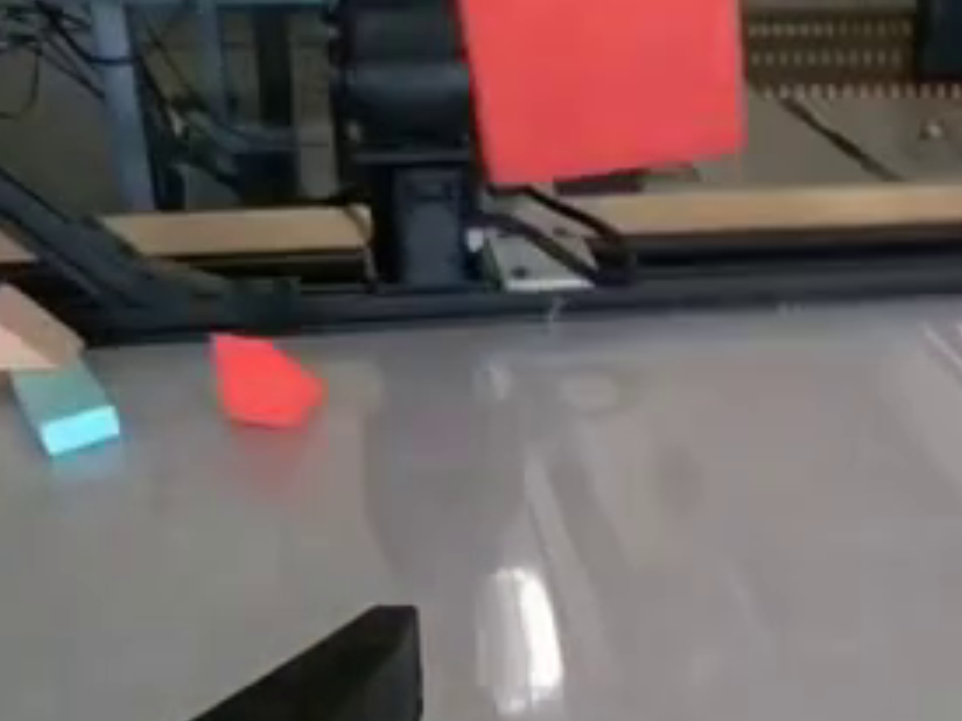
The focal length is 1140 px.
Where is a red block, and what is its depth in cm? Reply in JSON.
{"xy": [267, 386], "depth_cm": 48.4}
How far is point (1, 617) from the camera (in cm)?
38.2
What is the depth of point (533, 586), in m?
0.404
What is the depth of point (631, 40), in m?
0.122
